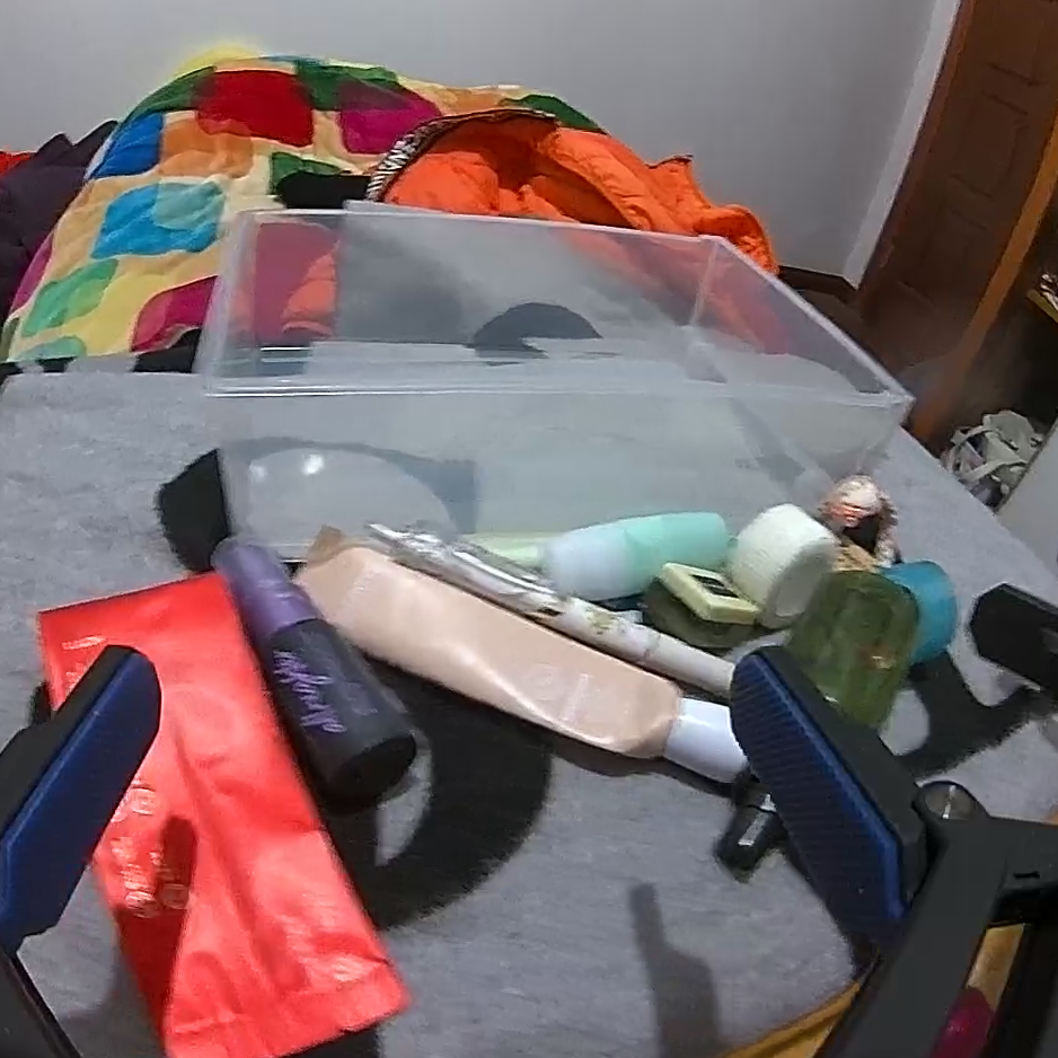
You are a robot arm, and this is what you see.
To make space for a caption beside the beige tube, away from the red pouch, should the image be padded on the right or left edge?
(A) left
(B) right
(B)
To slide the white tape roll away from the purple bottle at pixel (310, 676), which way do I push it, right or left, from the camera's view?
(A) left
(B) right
(B)
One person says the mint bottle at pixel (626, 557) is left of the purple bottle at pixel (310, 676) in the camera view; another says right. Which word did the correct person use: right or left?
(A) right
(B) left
(A)
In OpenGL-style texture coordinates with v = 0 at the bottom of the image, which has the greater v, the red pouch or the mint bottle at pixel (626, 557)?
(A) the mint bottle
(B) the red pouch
(A)
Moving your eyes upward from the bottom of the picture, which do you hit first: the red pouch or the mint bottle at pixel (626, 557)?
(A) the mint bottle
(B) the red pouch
(B)
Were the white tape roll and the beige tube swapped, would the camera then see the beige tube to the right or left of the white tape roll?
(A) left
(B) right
(B)
